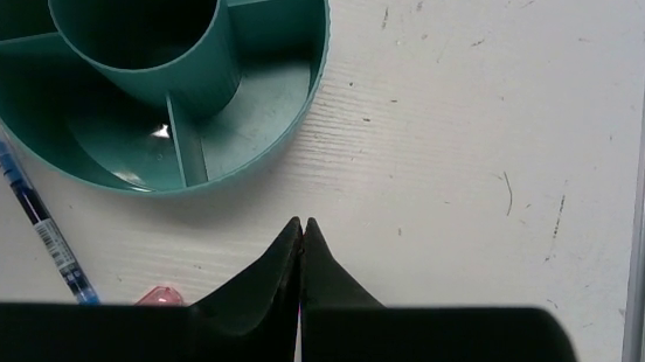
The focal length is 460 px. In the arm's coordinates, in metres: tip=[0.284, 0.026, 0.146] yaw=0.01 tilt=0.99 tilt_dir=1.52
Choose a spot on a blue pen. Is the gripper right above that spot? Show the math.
Blue pen: pixel (29, 200)
Spot straight below the gripper: (291, 227)
Offset right in the image: about -0.153 m
Offset up in the image: about 0.015 m
Image right, in the arm's axes = (cos(yaw), sin(yaw)) = (cos(0.01), sin(0.01)) = (1.000, 0.010)
Image up, in the arm's axes = (-sin(yaw), cos(yaw)) = (-0.010, 1.000)
Move = offset right * image right + offset up * image up = -0.153 * (1.000, 0.010) + 0.015 * (-0.010, 1.000) = (-0.153, 0.013) m
Goal = tip + move = (0.284, 0.026) + (-0.153, 0.013) = (0.131, 0.039) m
Distance to move = sqrt((-0.153)^2 + 0.013^2) = 0.154 m
Lined up (within 0.02 m)? 0.154 >= 0.02, so no
